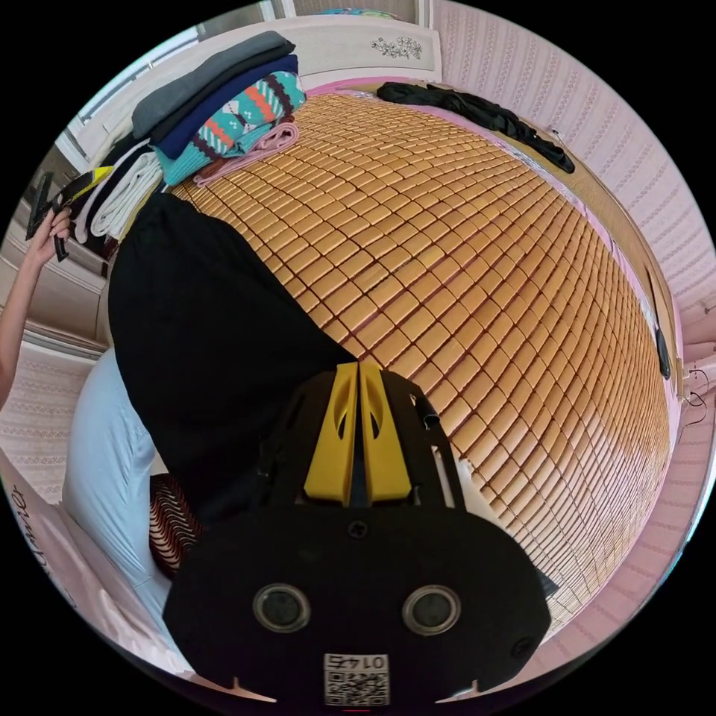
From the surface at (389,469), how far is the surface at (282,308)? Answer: 0.204 metres
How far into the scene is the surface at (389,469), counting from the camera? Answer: 0.065 metres
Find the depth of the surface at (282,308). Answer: 0.216 metres
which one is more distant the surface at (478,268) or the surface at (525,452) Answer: the surface at (478,268)
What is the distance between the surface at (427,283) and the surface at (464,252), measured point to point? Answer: 0.085 metres
